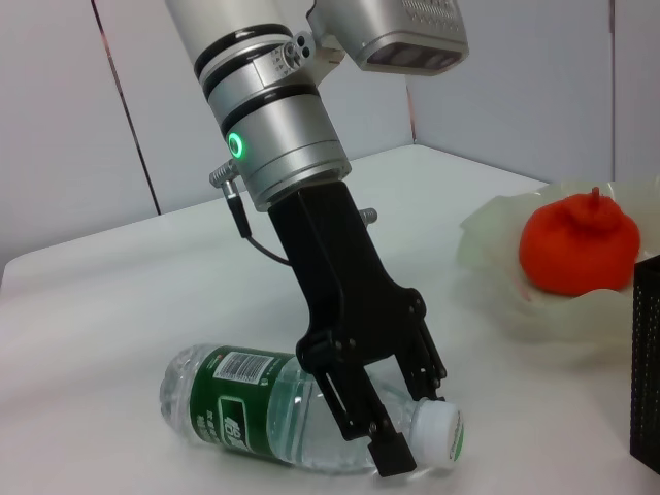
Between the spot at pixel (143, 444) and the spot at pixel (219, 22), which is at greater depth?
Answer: The spot at pixel (143, 444).
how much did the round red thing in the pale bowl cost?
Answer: i can't tell what it cost from a photo.
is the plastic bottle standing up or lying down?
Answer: it's lying on its side.
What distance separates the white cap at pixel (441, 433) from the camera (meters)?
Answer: About 0.315 metres.
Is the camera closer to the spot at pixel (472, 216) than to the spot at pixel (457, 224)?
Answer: Yes.
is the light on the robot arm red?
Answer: no, the light on the arm is green.
